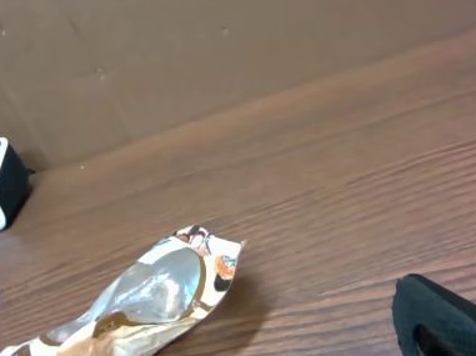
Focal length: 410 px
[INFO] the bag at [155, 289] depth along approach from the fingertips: 13.8 cm
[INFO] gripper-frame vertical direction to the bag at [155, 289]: down
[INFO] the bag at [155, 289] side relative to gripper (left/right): left
